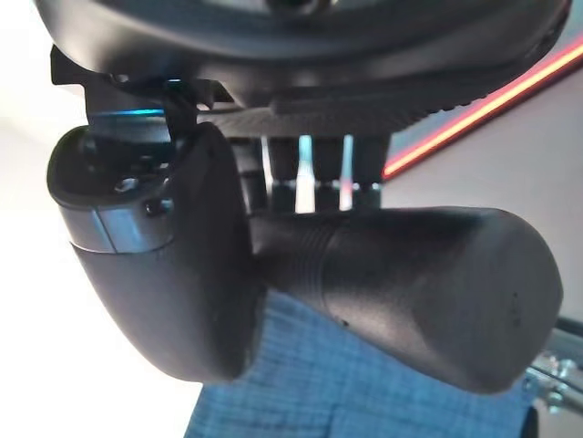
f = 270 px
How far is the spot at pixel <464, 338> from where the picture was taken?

Around 4.9 cm.

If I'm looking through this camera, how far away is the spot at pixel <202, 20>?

Around 4.1 cm.

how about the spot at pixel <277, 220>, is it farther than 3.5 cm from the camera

Yep.

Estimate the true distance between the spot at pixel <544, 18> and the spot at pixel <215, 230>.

approx 7.3 cm

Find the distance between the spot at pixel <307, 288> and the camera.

About 7.1 cm from the camera.

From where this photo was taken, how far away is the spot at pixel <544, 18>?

4.4 cm or so.

